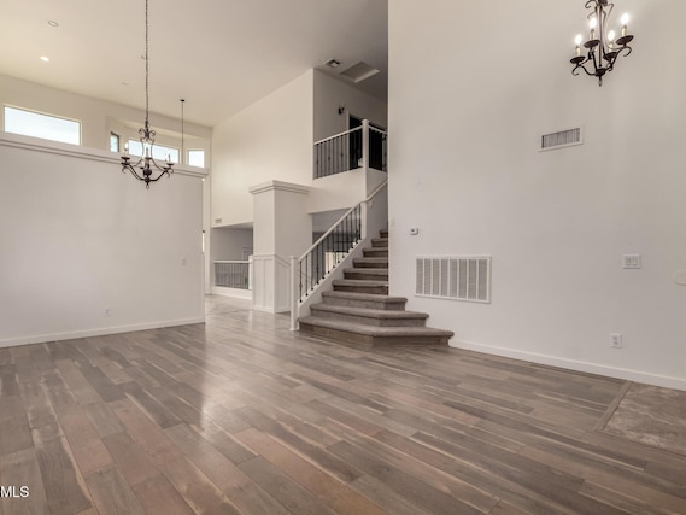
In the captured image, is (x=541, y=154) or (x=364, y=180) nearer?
(x=541, y=154)

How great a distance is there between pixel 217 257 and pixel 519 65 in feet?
33.1

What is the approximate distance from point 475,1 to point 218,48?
547cm

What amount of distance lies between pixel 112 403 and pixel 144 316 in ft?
10.7

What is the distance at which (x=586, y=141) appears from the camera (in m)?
3.73

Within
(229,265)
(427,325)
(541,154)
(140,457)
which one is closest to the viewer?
(140,457)

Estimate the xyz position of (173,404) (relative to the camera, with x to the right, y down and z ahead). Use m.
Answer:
(-1.33, 1.14, 2.75)

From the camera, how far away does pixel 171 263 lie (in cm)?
600

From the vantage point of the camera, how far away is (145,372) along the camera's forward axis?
355cm

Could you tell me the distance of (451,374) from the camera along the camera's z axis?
141 inches

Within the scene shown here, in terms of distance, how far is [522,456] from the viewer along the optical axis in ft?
6.92

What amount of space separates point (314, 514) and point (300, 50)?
8401mm

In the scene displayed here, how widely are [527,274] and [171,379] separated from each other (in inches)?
152

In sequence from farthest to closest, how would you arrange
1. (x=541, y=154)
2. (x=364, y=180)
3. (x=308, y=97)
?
(x=308, y=97), (x=364, y=180), (x=541, y=154)

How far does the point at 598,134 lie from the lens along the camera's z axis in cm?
366

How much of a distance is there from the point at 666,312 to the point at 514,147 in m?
2.16

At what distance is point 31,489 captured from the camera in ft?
5.62

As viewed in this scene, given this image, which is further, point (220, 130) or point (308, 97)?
point (220, 130)

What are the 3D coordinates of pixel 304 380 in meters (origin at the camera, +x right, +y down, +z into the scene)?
(-0.37, 1.15, 3.36)

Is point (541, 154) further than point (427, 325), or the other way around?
point (427, 325)

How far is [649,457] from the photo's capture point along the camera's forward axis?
2.14 m

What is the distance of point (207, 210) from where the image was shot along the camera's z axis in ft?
38.9

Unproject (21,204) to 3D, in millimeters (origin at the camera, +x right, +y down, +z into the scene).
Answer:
(-4279, -705, 4617)
